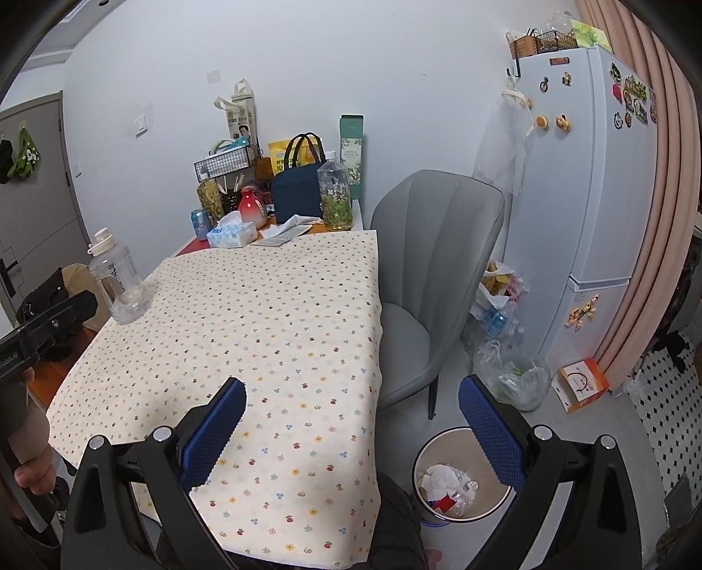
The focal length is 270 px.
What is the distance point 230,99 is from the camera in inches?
32.67

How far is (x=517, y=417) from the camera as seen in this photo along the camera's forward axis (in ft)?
0.247

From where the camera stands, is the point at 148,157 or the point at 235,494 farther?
the point at 148,157

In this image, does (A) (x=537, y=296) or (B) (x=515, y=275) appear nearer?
(A) (x=537, y=296)

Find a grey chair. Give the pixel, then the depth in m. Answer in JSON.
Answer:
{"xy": [430, 272], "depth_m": 0.784}

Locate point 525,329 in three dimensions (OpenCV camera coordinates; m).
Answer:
(0.822, 0.134, 1.076)

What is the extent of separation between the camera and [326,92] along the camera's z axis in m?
0.849

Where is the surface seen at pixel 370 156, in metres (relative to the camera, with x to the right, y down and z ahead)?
(0.081, -0.603, 1.014)

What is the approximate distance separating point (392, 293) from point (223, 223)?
60.5cm

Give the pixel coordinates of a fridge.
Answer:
(584,176)

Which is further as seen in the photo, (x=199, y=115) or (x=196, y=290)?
(x=199, y=115)

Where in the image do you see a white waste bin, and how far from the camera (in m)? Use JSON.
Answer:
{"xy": [461, 476], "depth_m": 0.631}

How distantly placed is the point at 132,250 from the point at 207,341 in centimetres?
141.8

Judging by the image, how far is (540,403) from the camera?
2.792ft

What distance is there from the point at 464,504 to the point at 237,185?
1346mm

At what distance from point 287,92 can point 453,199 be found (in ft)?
2.653

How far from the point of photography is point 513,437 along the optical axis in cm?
6.6

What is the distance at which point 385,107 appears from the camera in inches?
34.86

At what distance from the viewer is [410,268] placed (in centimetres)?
85.3

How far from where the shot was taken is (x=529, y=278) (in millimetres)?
1014
